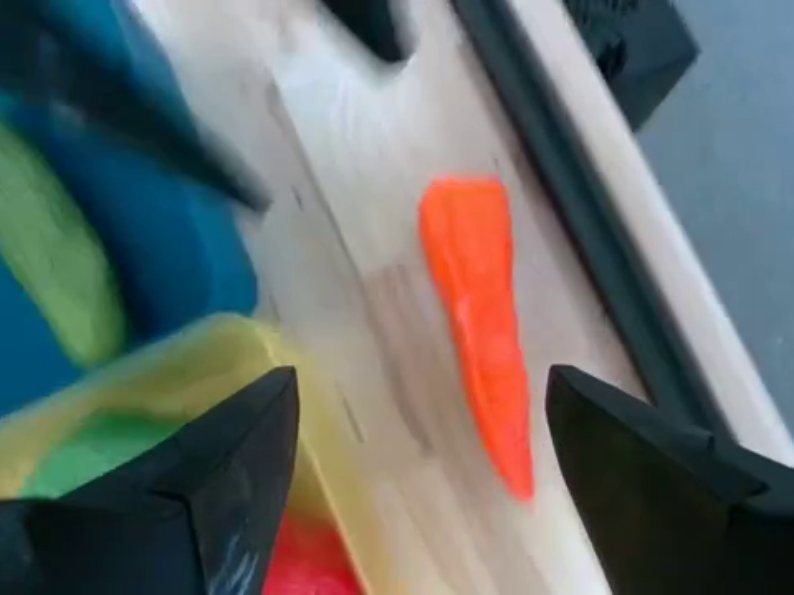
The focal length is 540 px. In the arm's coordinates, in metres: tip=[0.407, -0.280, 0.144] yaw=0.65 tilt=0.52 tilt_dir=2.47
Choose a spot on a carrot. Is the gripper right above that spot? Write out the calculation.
Carrot: at (482, 364)
Where the gripper would land: (435, 384)
Error right in the picture ≈ 0.020 m
Error up in the picture ≈ 0.008 m
Picture right, in the arm's axes = (cos(yaw), sin(yaw)) = (cos(0.65), sin(0.65)) = (0.796, 0.605)
Picture up, in the arm's axes = (-sin(yaw), cos(yaw)) = (-0.605, 0.796)
Move = error right × picture right + error up × picture up = 0.020 × (0.796, 0.605) + 0.008 × (-0.605, 0.796) = (0.011, 0.018) m
Target = tip + move = (0.407, -0.280) + (0.011, 0.018) = (0.418, -0.262) m
Length of the move = √(0.011² + 0.018²) = 0.021 m
Lined up (within 0.02 m)? 0.021 ≥ 0.02, so no
